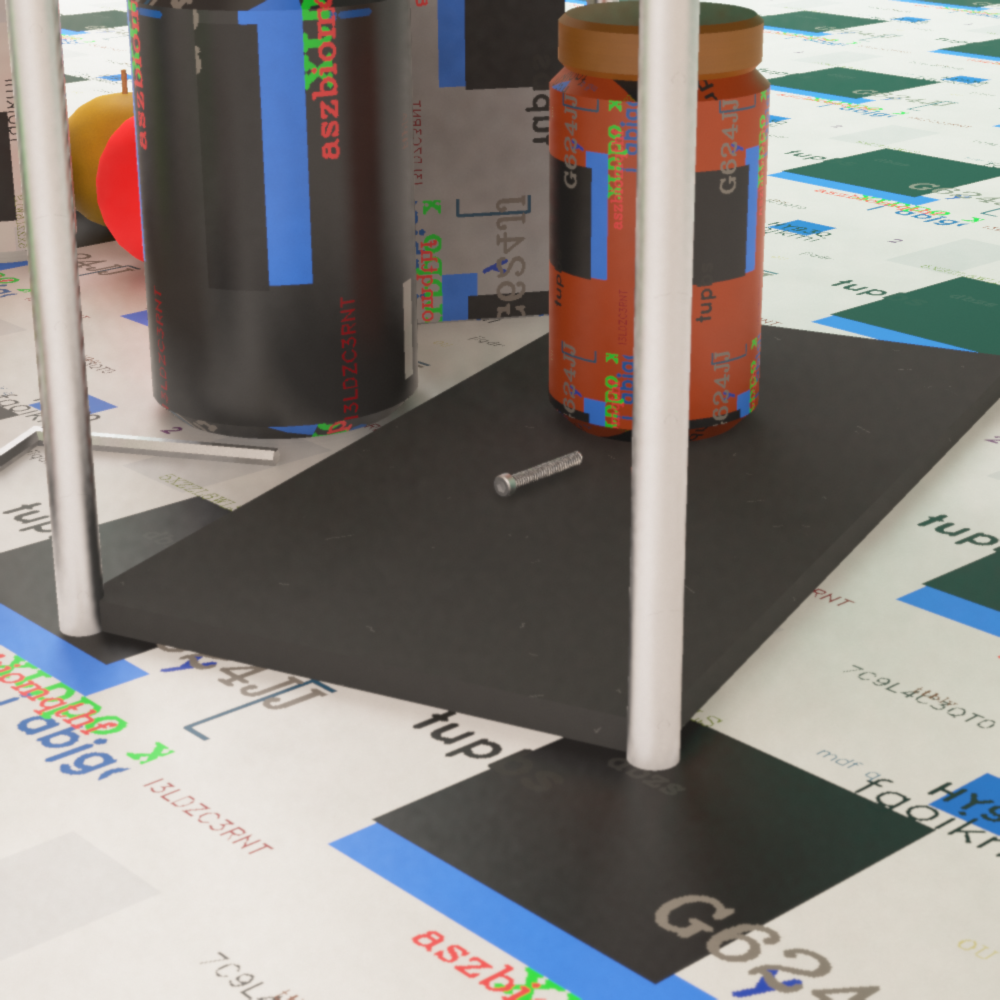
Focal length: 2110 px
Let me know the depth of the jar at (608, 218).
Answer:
59.6 cm
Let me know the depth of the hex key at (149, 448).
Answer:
63.7 cm
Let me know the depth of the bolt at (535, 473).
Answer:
58.7 cm
